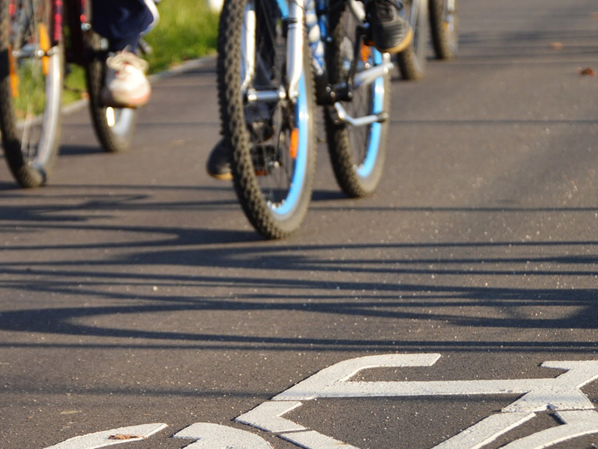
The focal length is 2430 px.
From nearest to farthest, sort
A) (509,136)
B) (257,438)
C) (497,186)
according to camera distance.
(257,438) < (497,186) < (509,136)

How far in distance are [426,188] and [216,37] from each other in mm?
11592

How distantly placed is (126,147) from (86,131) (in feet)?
4.05

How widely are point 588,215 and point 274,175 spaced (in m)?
1.30

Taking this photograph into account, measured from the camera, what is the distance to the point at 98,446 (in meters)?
6.16

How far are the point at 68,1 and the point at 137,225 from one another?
7.01ft

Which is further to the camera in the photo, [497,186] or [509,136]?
[509,136]

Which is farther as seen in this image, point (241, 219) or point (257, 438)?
point (241, 219)

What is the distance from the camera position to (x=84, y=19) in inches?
483

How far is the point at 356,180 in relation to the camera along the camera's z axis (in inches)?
422

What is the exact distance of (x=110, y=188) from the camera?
11871 mm

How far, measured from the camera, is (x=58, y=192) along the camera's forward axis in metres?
11.8

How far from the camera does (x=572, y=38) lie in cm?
2036

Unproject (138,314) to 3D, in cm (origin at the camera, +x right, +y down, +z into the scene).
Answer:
(-54, 30, 819)

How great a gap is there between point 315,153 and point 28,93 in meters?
3.87

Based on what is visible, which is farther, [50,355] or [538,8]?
[538,8]

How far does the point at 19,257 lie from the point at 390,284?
1868 millimetres

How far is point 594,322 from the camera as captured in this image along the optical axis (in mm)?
7529

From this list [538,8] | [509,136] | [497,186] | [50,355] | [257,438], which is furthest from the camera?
[538,8]

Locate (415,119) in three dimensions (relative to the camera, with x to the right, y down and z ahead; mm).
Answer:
(693, -623, 14488)

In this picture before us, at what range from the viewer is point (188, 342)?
300 inches

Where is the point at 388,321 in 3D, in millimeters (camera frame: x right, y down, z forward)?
(285, 309, 7786)

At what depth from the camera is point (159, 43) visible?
2133 centimetres
